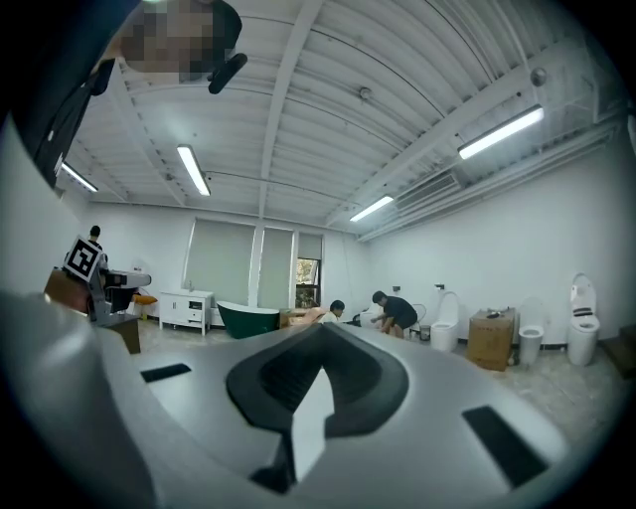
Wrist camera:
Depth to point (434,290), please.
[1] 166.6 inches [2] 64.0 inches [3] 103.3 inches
3
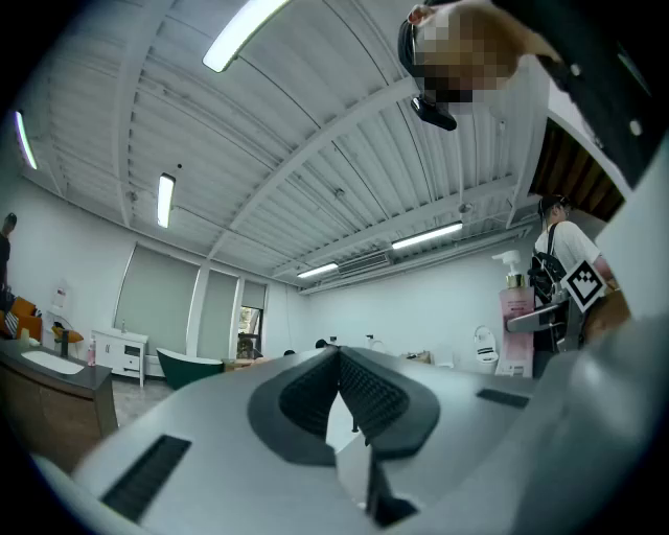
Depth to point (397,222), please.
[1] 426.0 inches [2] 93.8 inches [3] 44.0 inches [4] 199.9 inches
2
